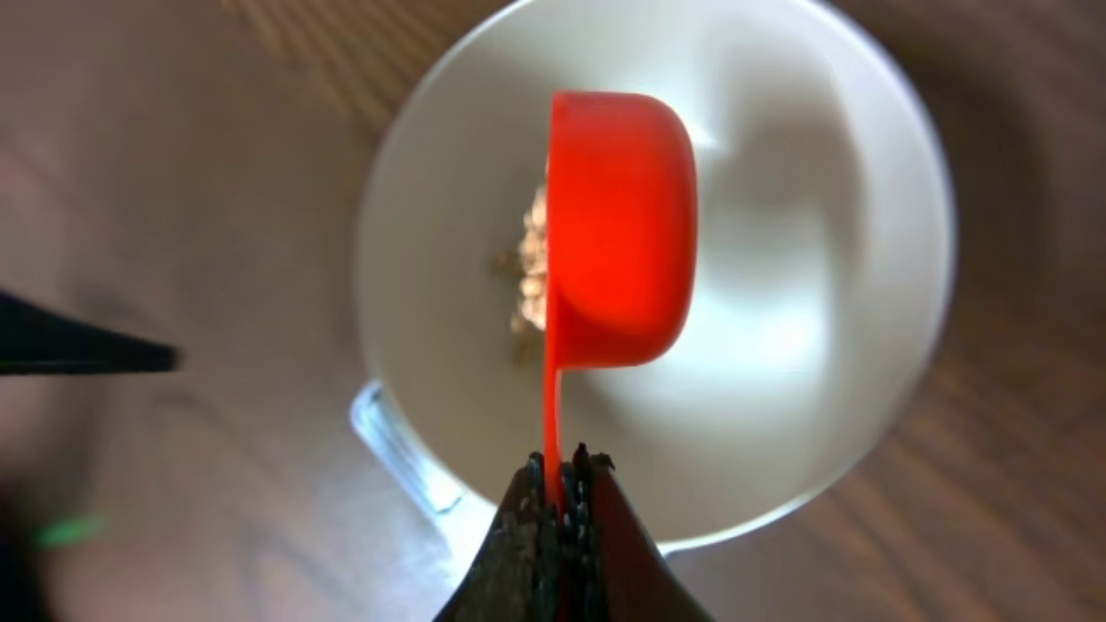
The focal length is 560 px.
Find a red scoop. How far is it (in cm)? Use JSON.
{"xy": [619, 197], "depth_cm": 9.8}
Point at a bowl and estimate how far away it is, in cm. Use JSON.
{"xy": [735, 424], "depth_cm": 18.8}
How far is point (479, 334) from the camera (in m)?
0.22
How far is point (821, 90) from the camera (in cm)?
15.2
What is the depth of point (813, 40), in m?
0.14
